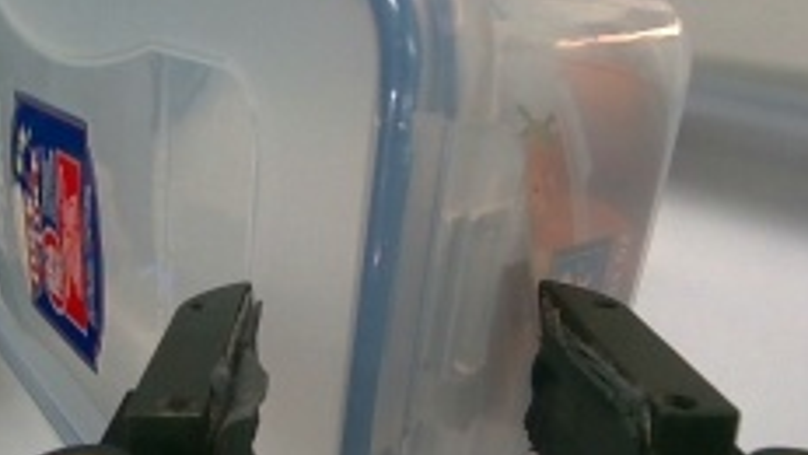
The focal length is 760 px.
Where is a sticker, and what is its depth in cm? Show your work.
Location: (54, 232)
Edge pixels: (45, 107), (75, 346)
Size in pixels = √((75 − 45)² + (346 − 107)²) = 241 px
Actual size ≈ 6.5 cm
Distance from the camera = focal length × actual size / size in pixels = 760 × 6.5 / 241 = 20.5 cm
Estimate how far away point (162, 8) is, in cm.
13.0
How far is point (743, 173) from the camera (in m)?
0.229
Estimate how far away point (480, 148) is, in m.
0.085
